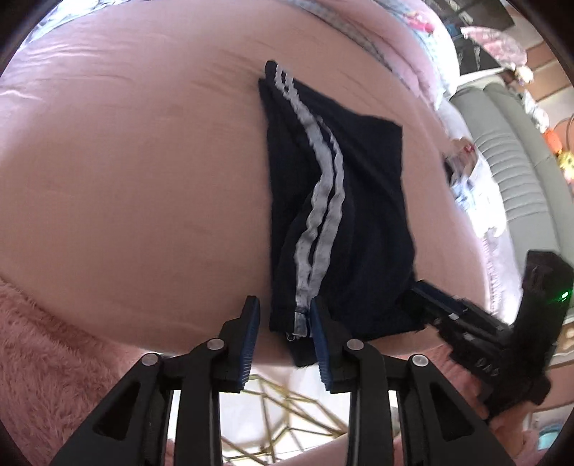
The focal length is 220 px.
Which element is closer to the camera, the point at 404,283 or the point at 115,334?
the point at 115,334

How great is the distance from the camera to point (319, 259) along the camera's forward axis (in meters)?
0.15

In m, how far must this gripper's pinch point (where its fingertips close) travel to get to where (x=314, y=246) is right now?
0.04

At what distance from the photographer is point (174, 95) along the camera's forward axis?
150 mm

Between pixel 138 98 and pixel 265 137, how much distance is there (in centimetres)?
12.6

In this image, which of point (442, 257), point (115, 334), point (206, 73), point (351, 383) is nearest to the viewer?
point (351, 383)

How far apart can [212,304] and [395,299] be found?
0.525 ft

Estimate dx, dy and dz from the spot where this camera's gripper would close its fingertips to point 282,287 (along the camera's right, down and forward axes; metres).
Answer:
(0.000, -0.008, 0.007)

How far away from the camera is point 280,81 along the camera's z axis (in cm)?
18.8

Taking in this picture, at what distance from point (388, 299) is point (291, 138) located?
165 millimetres

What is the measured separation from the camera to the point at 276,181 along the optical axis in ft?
0.54

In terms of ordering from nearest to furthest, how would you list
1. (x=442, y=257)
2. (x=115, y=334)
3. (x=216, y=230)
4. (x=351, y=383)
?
1. (x=351, y=383)
2. (x=115, y=334)
3. (x=216, y=230)
4. (x=442, y=257)

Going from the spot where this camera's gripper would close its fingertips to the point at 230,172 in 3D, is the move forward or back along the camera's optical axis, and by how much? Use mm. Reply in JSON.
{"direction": "forward", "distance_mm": 26}

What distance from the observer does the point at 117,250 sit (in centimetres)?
10.8

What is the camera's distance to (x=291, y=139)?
0.17 meters

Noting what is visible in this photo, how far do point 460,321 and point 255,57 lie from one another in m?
0.37

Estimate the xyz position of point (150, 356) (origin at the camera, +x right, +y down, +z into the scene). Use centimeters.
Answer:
(-5.0, 4.3, 6.6)

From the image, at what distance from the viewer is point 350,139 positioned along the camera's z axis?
0.22m

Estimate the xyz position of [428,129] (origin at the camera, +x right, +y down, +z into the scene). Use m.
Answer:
(0.415, -0.326, 0.473)

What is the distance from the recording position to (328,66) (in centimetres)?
29.6

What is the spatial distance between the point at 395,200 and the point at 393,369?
19.6 cm

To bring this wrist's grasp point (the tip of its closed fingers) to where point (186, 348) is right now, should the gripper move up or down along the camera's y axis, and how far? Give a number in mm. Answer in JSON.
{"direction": "down", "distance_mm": 27}

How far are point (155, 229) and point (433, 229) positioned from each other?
36.2cm

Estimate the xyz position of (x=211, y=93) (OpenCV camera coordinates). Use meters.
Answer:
(-0.068, -0.143, 0.168)

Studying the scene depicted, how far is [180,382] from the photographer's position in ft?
0.21

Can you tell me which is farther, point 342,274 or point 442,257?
point 442,257
